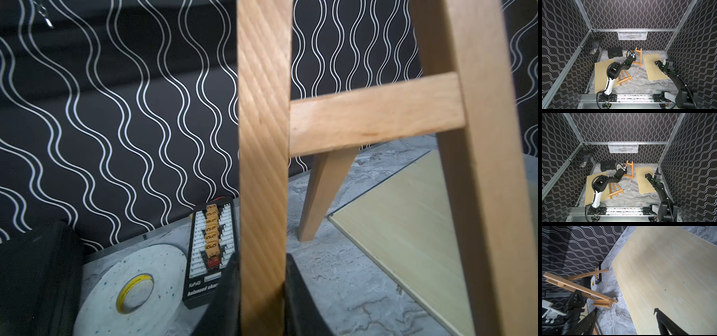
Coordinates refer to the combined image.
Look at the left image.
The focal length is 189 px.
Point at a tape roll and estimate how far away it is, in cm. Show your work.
Position in the image: (131, 291)
Edges: (92, 290), (182, 290)
Apparent size = 182 - 92 = 90 px
True size: about 11.5 cm
Depth = focal length * true size / apparent size = 189 * 11.5 / 90 = 24.1 cm
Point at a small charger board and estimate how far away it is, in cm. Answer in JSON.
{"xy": [209, 256], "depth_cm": 24.3}
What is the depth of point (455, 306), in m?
0.190
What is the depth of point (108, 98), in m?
0.241
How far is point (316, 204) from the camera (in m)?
0.178
